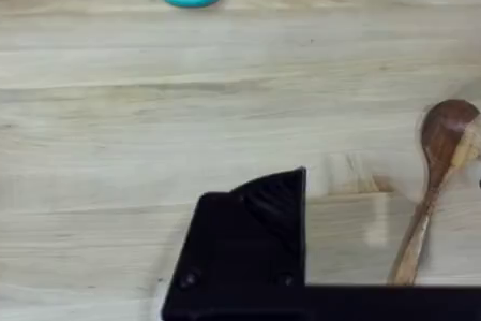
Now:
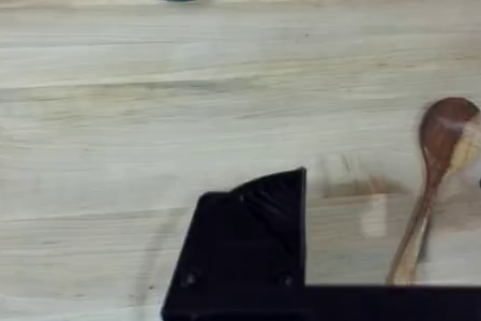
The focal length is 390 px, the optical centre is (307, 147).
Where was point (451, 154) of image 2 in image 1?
[452, 154]
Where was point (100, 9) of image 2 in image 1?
[115, 14]
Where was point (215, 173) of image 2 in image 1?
[223, 171]
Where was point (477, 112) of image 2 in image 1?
[477, 114]
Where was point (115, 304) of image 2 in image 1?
[124, 296]
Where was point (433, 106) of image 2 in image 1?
[434, 108]
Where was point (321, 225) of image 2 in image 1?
[325, 222]
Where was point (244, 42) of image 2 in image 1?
[252, 46]
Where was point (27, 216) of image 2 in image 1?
[42, 210]
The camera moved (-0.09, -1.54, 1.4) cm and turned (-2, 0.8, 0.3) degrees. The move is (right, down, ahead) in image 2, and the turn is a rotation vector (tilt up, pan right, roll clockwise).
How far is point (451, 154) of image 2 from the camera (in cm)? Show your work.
Match in image 1: (452, 154)
Lens distortion: small
Corrected for the turn = (452, 154) rotated by (2, -0.8, -0.3) degrees = (446, 140)
Disparity in y = 140 - 154 = -14 px
Pixels from centre = 140 - 147 = -7 px
Depth = (focal length × move down - pixels from centre × move ahead) / disparity = (390 × (-1.54) - (-7) × 1.4) / (-14) = (-600.6 - (-9.8)) / (-14) = -590.8 / (-14) = 42.2 cm
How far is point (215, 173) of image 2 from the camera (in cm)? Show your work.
Match in image 1: (223, 171)
Lens distortion: small
Corrected for the turn = (223, 171) rotated by (2, -0.8, -0.3) degrees = (218, 158)
Disparity in y = 158 - 173 = -15 px
Pixels from centre = 158 - 147 = 11 px
Depth = (focal length × move down - pixels from centre × move ahead) / disparity = (390 × (-1.54) - 11 × 1.4) / (-15) = (-600.6 - 15.4) / (-15) = -616 / (-15) = 41.1 cm
